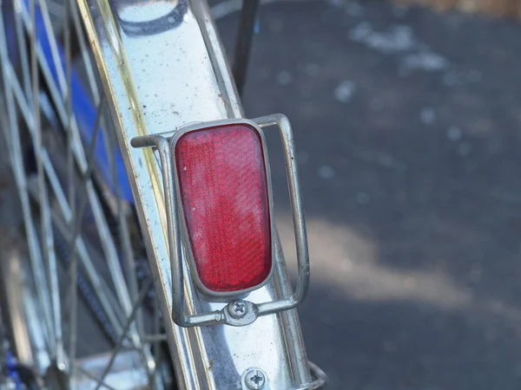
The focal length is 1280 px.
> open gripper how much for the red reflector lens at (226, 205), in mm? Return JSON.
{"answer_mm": 40}
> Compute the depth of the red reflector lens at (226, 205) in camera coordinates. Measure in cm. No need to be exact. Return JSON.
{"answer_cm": 60}
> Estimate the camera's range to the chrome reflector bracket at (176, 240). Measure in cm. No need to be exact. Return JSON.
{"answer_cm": 57}
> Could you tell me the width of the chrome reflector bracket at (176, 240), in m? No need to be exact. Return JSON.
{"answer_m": 0.06}
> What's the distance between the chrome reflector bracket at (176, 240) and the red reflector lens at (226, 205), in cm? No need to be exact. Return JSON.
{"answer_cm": 4}
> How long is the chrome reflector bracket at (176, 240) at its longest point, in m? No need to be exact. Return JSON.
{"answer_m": 0.10}
